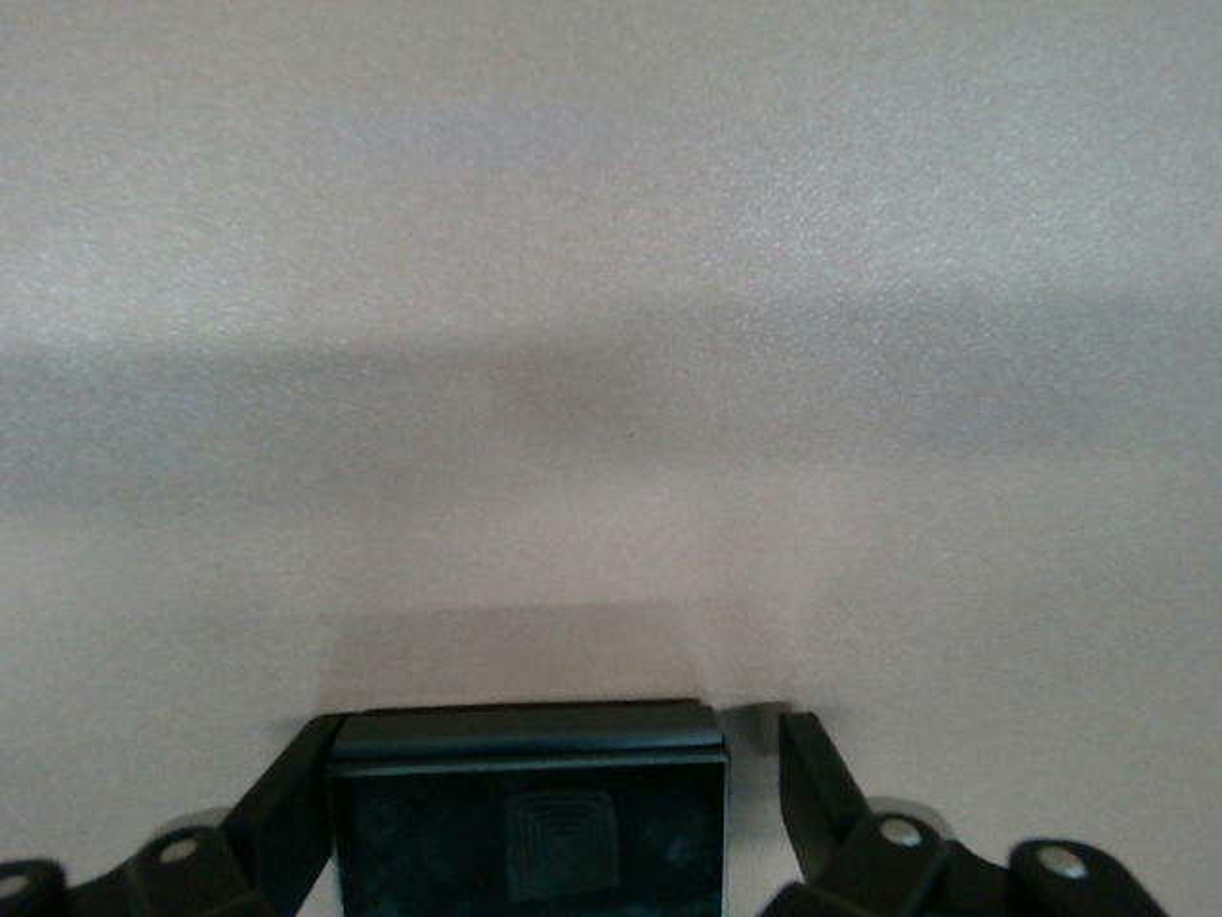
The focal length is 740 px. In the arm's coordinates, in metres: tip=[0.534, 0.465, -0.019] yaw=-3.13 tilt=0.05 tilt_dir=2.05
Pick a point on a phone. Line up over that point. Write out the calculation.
Phone: pixel (529, 812)
Spot straight below the gripper: (567, 730)
Error right in the image ≈ -0.005 m
Error up in the image ≈ 0.004 m
Image right, in the arm's axes = (cos(yaw), sin(yaw)) = (cos(-3.13), sin(-3.13)) = (-1.000, -0.012)
Image up, in the arm's axes = (-sin(yaw), cos(yaw)) = (0.012, -1.000)
Move = error right × image right + error up × image up = -0.005 × (-1.000, -0.012) + 0.004 × (0.012, -1.000) = (0.005, -0.004) m
Goal = tip + move = (0.534, 0.465) + (0.005, -0.004) = (0.539, 0.461) m
Distance to move = √(0.005² + (-0.004)²) = 0.006 m
Lined up before moving (within 0.02 m)? 0.006 < 0.02, so yes
